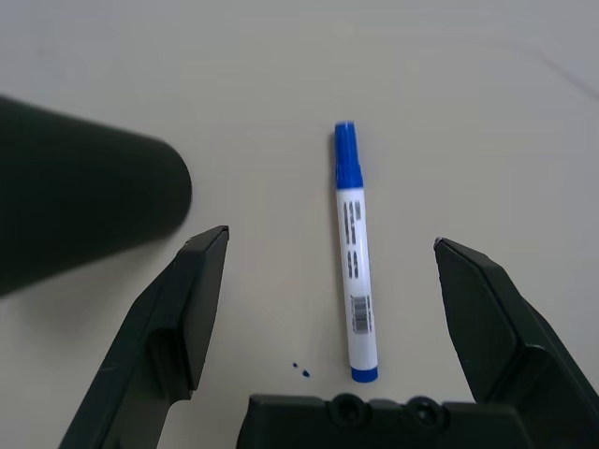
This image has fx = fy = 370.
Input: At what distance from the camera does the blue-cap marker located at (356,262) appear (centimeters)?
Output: The depth is 18.9cm.
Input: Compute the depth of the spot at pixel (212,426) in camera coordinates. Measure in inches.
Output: Close to 9.2in.
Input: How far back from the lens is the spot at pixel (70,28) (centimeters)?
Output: I'd estimate 22.8cm.
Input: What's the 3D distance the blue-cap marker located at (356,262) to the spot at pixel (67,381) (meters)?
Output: Close to 0.229m.
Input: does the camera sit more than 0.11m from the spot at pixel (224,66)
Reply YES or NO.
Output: YES.
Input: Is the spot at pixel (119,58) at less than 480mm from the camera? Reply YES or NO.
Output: YES.
